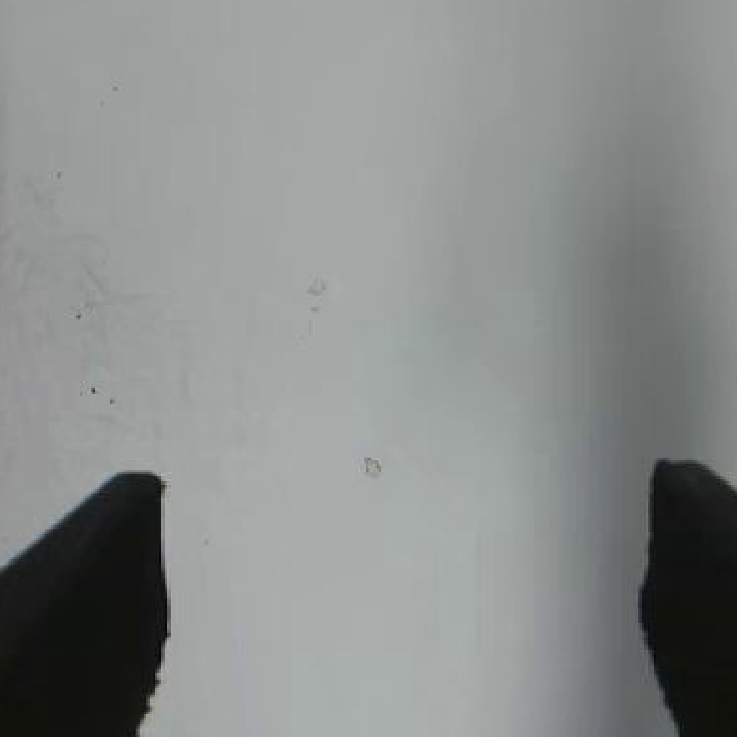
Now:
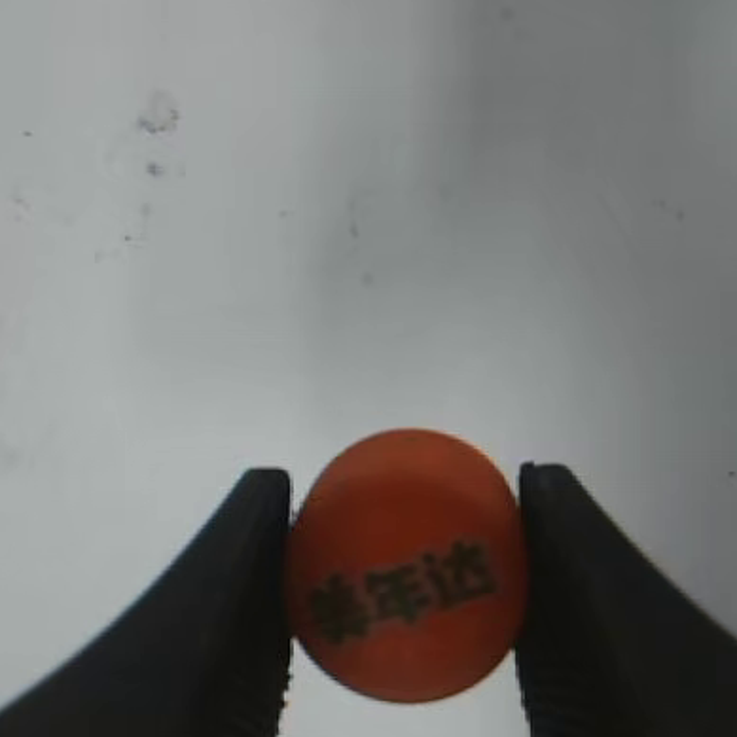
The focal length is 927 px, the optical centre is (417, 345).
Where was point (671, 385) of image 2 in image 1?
[535, 396]
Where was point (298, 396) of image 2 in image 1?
[371, 403]
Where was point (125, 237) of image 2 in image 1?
[300, 334]
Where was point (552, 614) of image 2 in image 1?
on the gripper
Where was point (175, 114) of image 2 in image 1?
[325, 284]
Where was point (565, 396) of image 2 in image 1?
[489, 402]
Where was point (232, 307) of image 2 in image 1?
[344, 364]
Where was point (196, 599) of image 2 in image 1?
on the gripper
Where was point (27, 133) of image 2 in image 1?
[263, 292]
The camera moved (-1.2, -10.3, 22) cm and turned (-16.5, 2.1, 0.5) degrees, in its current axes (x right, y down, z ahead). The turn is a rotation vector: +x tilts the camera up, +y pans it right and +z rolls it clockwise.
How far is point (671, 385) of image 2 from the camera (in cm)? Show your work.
In image 1: (535, 396)
Lens distortion: small
Corrected for the turn = (535, 396) rotated by (16.5, -2.1, -0.5) degrees = (502, 124)
Disparity in y = 124 − 385 = -261 px
Pixels from centre = 124 − 345 = -221 px
Depth = (focal length × move down − pixels from centre × move ahead) / disparity = (927 × (-10.3) − (-221) × 22) / (-261) = (-9548.1 − (-4862)) / (-261) = -4686.1 / (-261) = 18.0 cm
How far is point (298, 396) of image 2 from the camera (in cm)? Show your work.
In image 1: (371, 403)
Lens distortion: small
Corrected for the turn = (371, 403) rotated by (16.5, -2.1, -0.5) degrees = (334, 133)
Disparity in y = 133 − 396 = -263 px
Pixels from centre = 133 − 345 = -212 px
Depth = (focal length × move down − pixels from centre × move ahead) / disparity = (927 × (-10.3) − (-212) × 22) / (-263) = (-9548.1 − (-4664)) / (-263) = -4884.1 / (-263) = 18.6 cm
